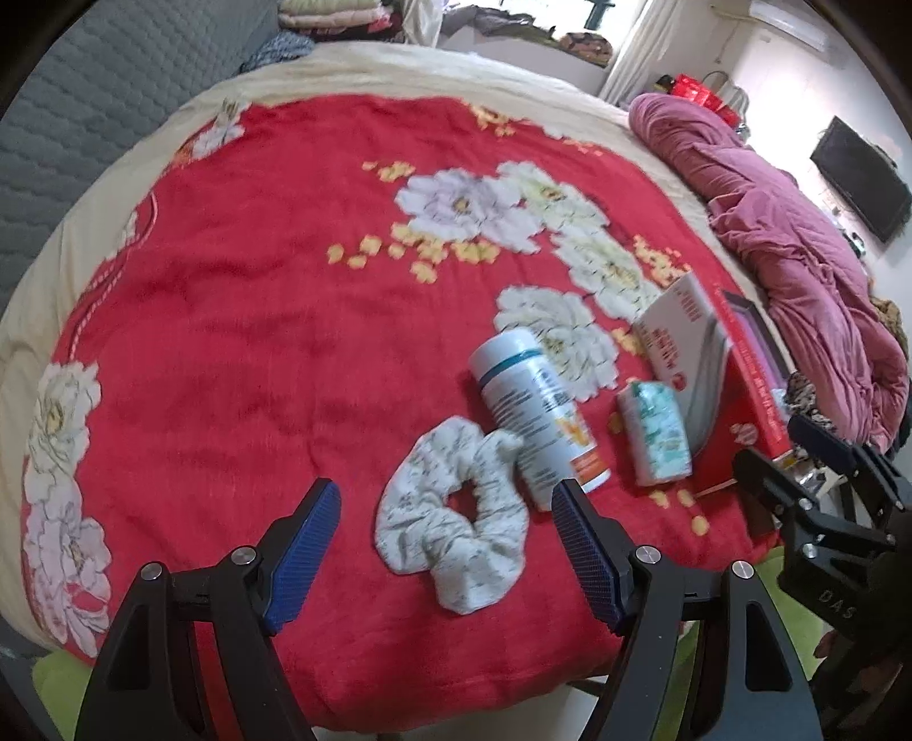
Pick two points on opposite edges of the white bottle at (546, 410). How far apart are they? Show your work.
Actual size ~ 4.2 cm
Opposite edges: (508, 430), (571, 399)
Size in pixels = sqrt((571 - 508)**2 + (430 - 399)**2) = 70 px
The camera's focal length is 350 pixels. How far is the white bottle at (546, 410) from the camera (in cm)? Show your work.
Depth = focal length * actual size / size in pixels = 350 * 4.2 / 70 = 21.0 cm
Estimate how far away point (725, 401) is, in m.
0.21
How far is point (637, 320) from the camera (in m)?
0.30
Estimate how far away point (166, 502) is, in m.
0.14
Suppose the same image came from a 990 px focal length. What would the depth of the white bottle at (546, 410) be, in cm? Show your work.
Depth = focal length * actual size / size in pixels = 990 * 4.2 / 70 = 59.4 cm
